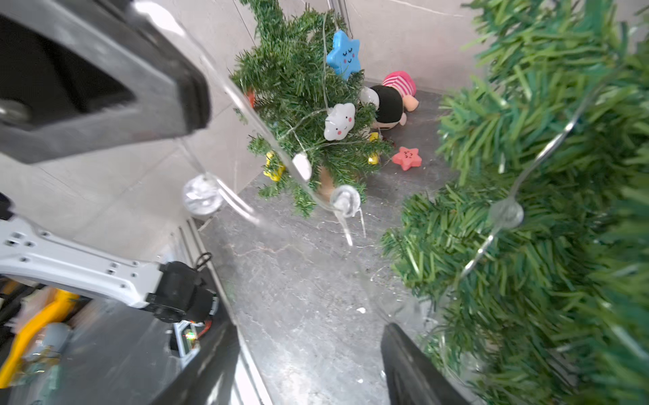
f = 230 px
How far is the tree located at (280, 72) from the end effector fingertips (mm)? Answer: around 319 millimetres
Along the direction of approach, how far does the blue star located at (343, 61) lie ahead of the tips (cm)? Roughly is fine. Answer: around 31 centimetres
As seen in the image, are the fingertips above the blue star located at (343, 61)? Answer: no
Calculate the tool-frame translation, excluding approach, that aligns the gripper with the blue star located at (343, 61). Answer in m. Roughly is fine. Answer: 0.04 metres right / 0.11 metres up
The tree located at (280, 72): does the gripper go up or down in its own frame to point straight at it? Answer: up
